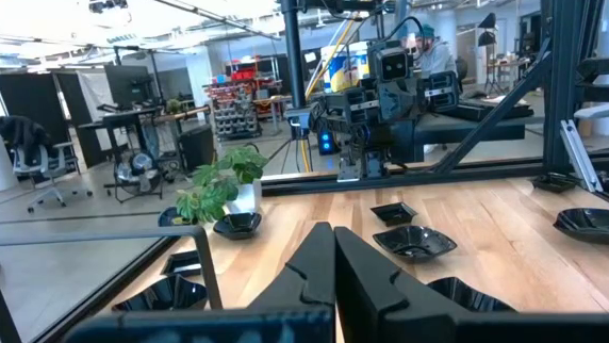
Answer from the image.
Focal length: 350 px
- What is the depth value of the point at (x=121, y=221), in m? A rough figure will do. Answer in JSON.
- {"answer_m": 2.81}
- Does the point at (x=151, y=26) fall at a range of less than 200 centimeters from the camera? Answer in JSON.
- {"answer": false}
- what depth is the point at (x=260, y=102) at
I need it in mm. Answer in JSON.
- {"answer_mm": 3752}
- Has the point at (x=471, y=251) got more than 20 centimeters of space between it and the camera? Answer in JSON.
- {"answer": true}
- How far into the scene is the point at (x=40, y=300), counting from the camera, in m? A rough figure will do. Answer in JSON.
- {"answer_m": 1.81}
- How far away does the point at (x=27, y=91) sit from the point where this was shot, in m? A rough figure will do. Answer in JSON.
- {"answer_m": 3.36}
